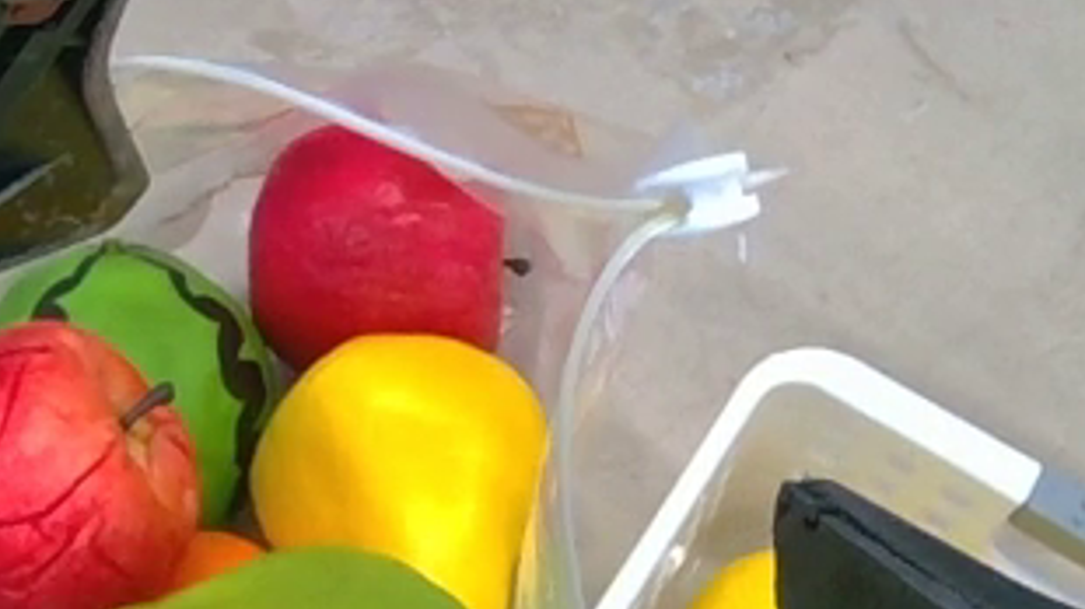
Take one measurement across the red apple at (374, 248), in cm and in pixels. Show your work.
True size ≈ 6.5 cm
Edge pixels: (250, 248), (502, 248)
Size in the image = 502 − 250 = 252 px
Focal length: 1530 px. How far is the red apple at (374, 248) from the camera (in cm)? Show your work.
Depth = focal length × true size / size in the image = 1530 × 6.5 / 252 = 39.5 cm
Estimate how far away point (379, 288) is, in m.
0.374
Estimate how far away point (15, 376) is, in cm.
31.2
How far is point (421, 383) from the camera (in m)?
0.357
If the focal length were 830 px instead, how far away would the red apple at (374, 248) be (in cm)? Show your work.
Depth = focal length × true size / size in the image = 830 × 6.5 / 252 = 21.4 cm
